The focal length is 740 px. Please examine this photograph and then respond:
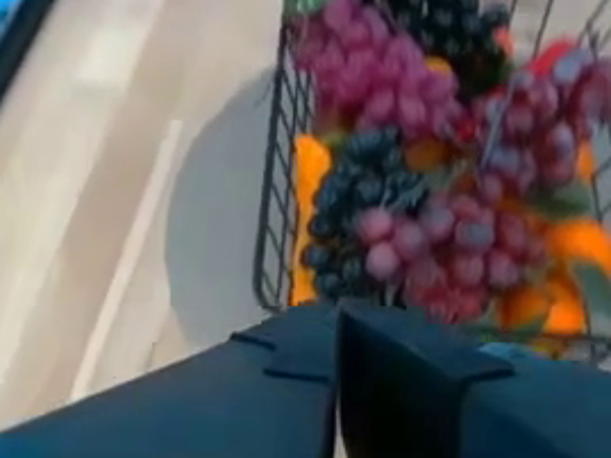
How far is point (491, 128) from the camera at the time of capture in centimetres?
43.8

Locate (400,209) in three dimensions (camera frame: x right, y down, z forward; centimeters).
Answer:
(5.0, -1.0, 39.7)

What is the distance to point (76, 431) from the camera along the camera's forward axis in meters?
0.049

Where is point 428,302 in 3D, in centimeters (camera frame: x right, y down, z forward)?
(5.9, 3.6, 36.4)

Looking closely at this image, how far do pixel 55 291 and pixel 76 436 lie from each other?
49.9cm

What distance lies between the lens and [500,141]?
0.437m

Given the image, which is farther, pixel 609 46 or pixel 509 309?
pixel 609 46

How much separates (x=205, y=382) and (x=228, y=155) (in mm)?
527

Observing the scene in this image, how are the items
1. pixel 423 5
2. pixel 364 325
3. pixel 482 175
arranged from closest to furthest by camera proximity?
pixel 364 325
pixel 482 175
pixel 423 5

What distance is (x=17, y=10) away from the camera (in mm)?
657

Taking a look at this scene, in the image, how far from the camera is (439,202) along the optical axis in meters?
0.389

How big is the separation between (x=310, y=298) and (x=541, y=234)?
0.466 feet

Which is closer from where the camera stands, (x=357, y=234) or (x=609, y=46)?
(x=357, y=234)

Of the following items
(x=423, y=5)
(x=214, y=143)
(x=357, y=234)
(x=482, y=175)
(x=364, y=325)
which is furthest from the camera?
(x=214, y=143)

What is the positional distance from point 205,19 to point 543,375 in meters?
0.645

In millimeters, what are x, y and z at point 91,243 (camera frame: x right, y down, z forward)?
(-159, 11, 538)

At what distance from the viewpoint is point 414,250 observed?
14.27 inches

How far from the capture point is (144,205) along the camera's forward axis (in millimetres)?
558

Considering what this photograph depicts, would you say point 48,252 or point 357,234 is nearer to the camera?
point 357,234

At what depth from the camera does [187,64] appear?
636 mm

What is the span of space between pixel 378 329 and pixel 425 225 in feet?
0.962

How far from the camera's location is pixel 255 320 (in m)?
0.504

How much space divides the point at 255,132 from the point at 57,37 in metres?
0.217
